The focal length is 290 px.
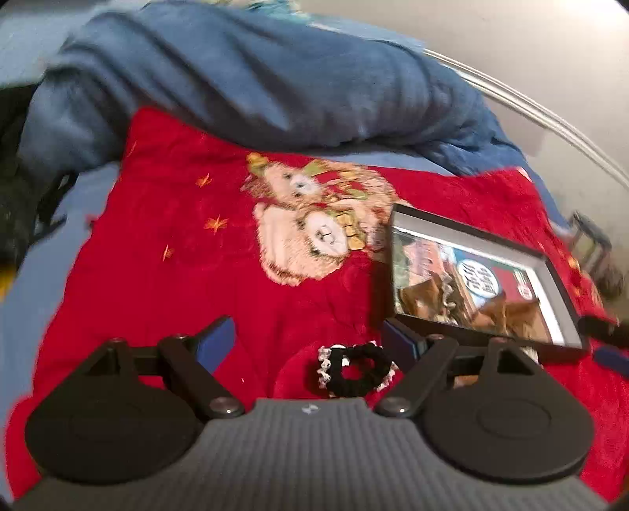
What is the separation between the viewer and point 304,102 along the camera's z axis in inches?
20.61

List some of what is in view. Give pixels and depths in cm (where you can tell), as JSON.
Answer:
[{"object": "rumpled blue duvet", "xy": [244, 75], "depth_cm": 46.4}, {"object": "dark bag", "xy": [16, 185]}]

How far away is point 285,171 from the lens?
20.04 inches

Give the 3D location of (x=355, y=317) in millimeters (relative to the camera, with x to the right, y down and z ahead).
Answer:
(48, 71, 303)

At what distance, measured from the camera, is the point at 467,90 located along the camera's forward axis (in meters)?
0.640

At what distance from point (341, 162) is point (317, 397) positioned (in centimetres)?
47.7

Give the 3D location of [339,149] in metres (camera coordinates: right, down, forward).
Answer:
(0.069, -0.246, 0.686)

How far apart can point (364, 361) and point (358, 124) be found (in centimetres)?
51.9

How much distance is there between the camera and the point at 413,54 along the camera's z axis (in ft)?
1.837

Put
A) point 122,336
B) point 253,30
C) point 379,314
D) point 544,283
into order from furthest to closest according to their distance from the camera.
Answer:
point 253,30, point 544,283, point 379,314, point 122,336

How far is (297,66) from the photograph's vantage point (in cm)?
48.0

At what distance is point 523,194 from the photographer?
0.609m

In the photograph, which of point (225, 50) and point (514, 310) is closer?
point (514, 310)

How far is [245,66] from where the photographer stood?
46.0 centimetres

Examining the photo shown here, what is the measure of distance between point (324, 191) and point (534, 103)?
1.242 meters

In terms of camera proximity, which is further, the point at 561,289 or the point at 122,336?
the point at 561,289

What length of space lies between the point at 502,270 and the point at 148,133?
2.056 ft

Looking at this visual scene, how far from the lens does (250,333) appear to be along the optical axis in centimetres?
25.6
